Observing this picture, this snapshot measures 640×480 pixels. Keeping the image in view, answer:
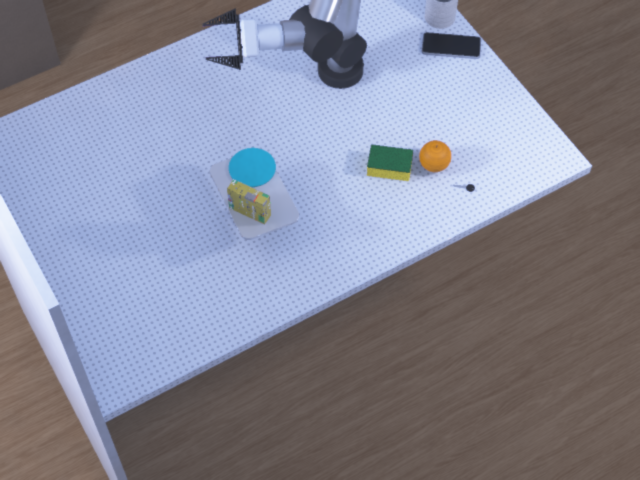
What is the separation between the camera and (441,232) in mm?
2643

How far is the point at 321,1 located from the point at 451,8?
1.753ft

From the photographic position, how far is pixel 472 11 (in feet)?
13.499

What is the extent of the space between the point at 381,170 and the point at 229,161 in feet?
1.123

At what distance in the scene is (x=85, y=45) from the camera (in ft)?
13.252

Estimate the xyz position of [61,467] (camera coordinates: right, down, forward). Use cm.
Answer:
(-70.0, 61.6, 325.0)

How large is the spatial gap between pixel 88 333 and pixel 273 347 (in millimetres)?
996

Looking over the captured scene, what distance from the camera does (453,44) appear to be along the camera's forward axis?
9.573 feet

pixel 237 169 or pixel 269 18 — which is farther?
pixel 269 18

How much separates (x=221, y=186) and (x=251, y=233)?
139 mm

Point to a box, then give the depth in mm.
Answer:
(249,201), 2501 mm

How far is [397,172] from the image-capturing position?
2.690 m

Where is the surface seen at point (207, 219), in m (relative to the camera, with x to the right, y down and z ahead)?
(-0.250, -0.046, 2.663)

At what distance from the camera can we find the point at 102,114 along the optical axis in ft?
9.247

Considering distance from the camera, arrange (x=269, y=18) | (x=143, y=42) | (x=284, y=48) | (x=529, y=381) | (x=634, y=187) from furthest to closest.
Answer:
(x=143, y=42) → (x=634, y=187) → (x=529, y=381) → (x=269, y=18) → (x=284, y=48)

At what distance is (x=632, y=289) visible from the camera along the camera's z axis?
353.6cm

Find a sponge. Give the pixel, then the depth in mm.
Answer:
(389, 162), 2694 mm

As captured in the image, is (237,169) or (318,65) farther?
(318,65)

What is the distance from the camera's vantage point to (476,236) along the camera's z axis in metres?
3.635
